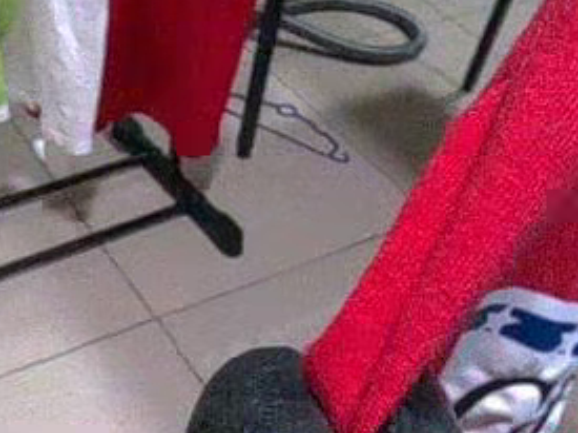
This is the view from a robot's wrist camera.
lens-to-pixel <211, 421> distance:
72 millimetres
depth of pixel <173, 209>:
1380 millimetres
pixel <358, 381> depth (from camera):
73 millimetres
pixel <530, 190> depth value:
76 millimetres
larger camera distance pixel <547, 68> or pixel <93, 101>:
Pixel <93, 101>
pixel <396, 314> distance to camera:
74 millimetres
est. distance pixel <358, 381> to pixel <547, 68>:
33 millimetres
